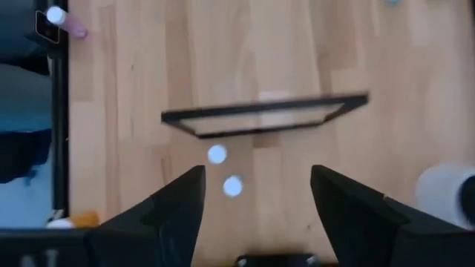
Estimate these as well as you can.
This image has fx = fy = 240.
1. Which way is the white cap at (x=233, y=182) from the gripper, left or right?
left
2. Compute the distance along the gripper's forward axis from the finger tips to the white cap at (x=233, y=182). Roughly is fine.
around 198 mm
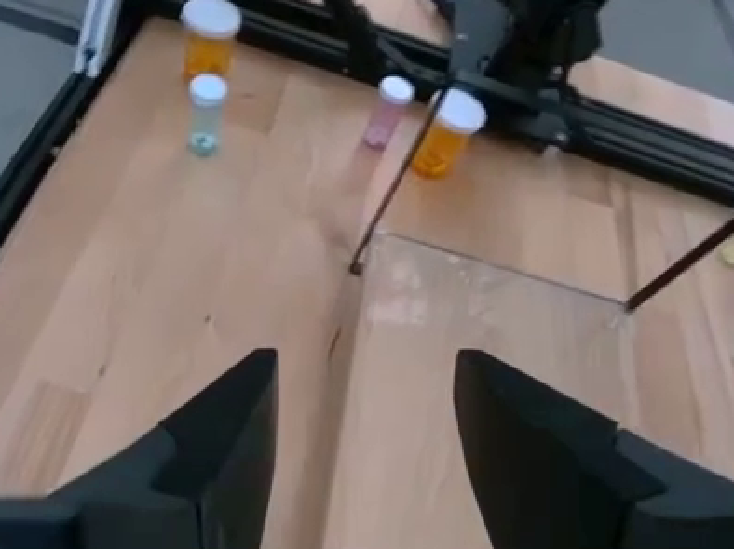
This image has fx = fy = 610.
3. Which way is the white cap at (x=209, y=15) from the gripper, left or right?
left
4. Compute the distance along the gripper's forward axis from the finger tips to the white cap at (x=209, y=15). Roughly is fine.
around 430 mm
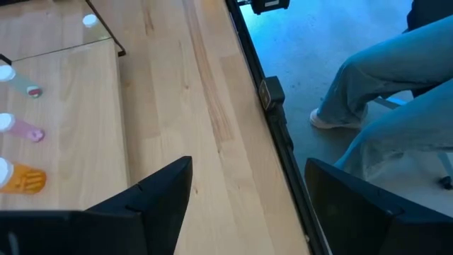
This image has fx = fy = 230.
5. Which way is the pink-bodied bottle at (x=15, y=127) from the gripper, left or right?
left
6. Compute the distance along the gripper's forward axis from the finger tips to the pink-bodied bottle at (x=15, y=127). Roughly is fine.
around 211 mm
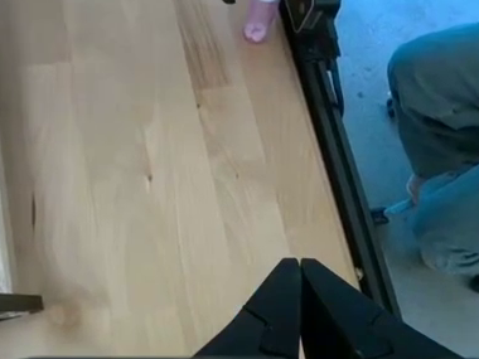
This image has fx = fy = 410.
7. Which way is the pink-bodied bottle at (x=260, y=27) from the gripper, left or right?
left
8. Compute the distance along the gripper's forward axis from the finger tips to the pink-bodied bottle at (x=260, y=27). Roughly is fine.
around 298 mm
